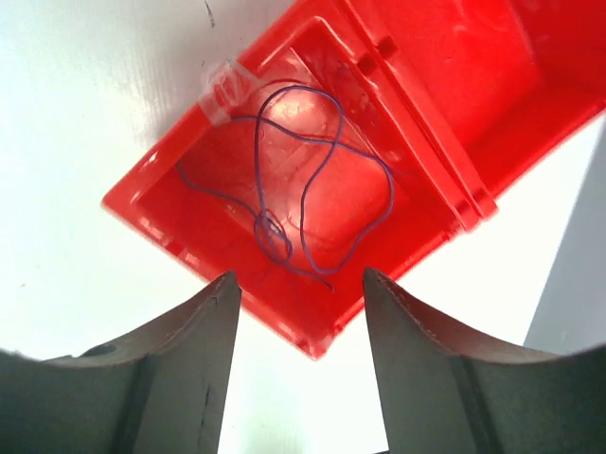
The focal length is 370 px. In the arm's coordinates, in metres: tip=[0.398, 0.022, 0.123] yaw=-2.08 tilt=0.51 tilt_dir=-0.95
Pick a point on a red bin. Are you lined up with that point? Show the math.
Red bin: pixel (457, 90)
Going straight down, the gripper lands at: (266, 195)
Gap right in the image ≈ 0.129 m
Gap up in the image ≈ 0.063 m
Image right, in the arm's axes = (cos(yaw), sin(yaw)) = (cos(-2.08), sin(-2.08)) = (-0.487, -0.873)
Image up, in the arm's axes = (-sin(yaw), cos(yaw)) = (0.873, -0.487)
Move = gap right × image right + gap up × image up = 0.129 × (-0.487, -0.873) + 0.063 × (0.873, -0.487) = (-0.008, -0.143) m
Goal = tip + move = (0.398, 0.022) + (-0.008, -0.143) = (0.390, -0.121) m
Distance to move = √((-0.008)² + (-0.143)²) = 0.143 m
Lined up (within 0.02 m)? 0.143 ≥ 0.02, so no
